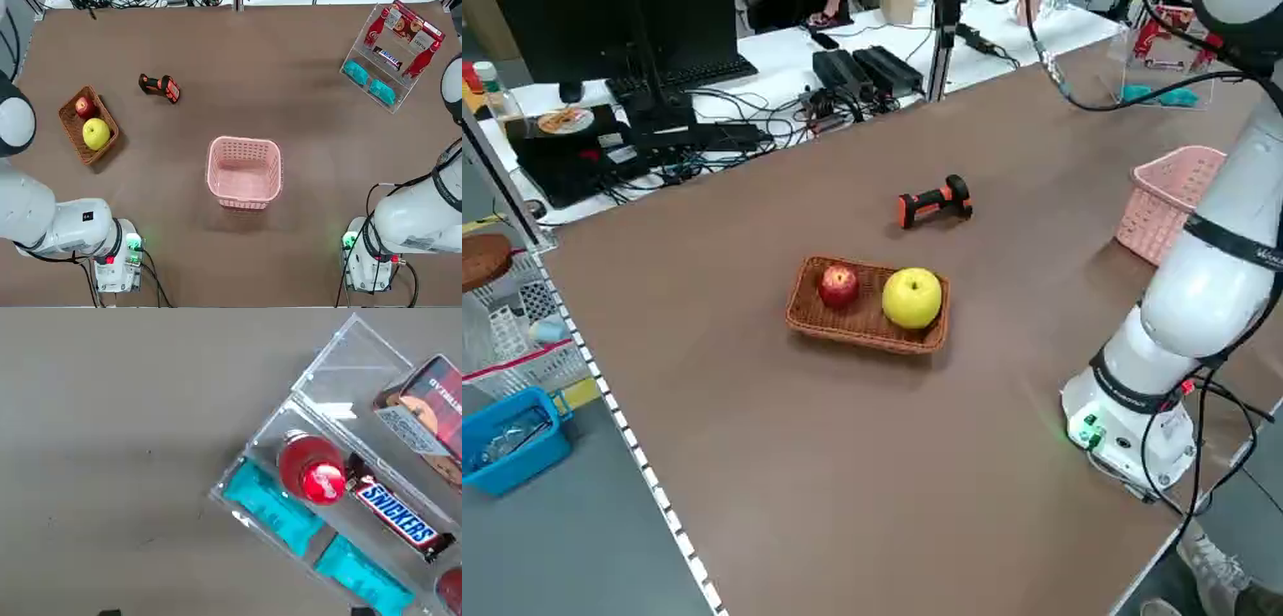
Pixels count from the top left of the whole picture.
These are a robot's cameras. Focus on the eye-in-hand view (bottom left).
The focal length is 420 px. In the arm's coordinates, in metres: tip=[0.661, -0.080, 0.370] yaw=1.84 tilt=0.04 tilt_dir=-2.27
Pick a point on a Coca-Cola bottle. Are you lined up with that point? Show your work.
Coca-Cola bottle: pixel (309, 465)
Going straight down, the gripper lands at: (263, 491)
Gap right in the picture ≈ 0.035 m
Gap up in the picture ≈ 0.047 m
Picture right, in the arm's axes = (cos(yaw), sin(yaw)) = (cos(1.84), sin(1.84)) = (-0.266, 0.964)
Picture up, in the arm's axes = (-sin(yaw), cos(yaw)) = (-0.964, -0.266)
Move = gap right × picture right + gap up × picture up = 0.035 × (-0.266, 0.964) + 0.047 × (-0.964, -0.266) = (-0.055, 0.021) m
New position = tip + move = (0.661, -0.080) + (-0.055, 0.021) = (0.606, -0.059) m
Length of the move = √((-0.055)² + 0.021²) = 0.059 m
Lined up (within 0.02 m)? 0.059 ≥ 0.02, so no
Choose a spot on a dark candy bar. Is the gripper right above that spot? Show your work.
Dark candy bar: pixel (396, 520)
Going straight down, the gripper lands at: (263, 491)
Gap right in the picture ≈ 0.137 m
Gap up in the picture ≈ -0.022 m
Picture right, in the arm's axes = (cos(yaw), sin(yaw)) = (cos(1.84), sin(1.84)) = (-0.266, 0.964)
Picture up, in the arm's axes = (-sin(yaw), cos(yaw)) = (-0.964, -0.266)
Move = gap right × picture right + gap up × picture up = 0.137 × (-0.266, 0.964) + (-0.022) × (-0.964, -0.266) = (-0.015, 0.138) m
New position = tip + move = (0.661, -0.080) + (-0.015, 0.138) = (0.646, 0.058) m
Length of the move = √((-0.015)² + 0.138²) = 0.139 m
Lined up (within 0.02 m)? 0.139 ≥ 0.02, so no
